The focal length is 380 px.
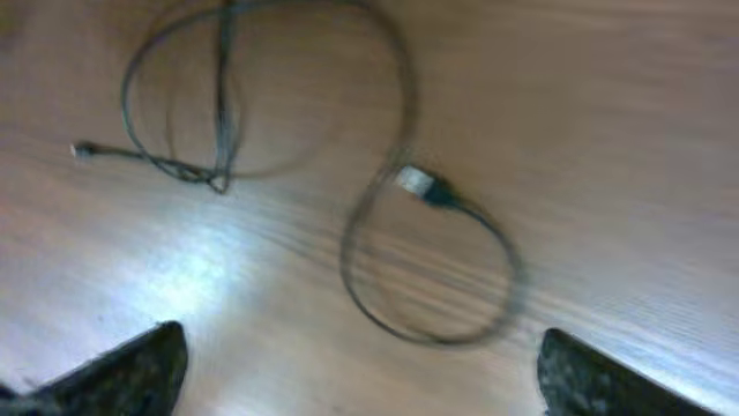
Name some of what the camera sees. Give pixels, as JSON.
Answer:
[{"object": "cable", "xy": [427, 191]}]

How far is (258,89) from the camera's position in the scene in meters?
0.253

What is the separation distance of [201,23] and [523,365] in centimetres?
30.7

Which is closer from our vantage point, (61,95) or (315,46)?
(315,46)

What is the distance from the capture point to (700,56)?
0.164 meters

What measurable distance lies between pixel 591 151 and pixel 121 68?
0.338 m

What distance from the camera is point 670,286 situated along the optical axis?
18.4cm

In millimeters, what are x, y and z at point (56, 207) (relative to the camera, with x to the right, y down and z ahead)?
(-306, 1, 366)

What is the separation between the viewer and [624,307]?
19.4 cm

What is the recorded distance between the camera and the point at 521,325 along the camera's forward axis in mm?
216

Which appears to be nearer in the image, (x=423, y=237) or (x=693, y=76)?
(x=693, y=76)

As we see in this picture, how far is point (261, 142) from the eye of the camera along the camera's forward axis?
26.0cm

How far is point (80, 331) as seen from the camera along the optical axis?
39.2cm

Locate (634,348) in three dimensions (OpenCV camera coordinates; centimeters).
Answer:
(14.2, 7.5, 19.6)

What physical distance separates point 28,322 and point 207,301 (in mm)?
290

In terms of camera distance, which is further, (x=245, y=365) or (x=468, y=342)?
(x=245, y=365)

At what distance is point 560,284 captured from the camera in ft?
0.669

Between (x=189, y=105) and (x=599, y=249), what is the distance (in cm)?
28.4
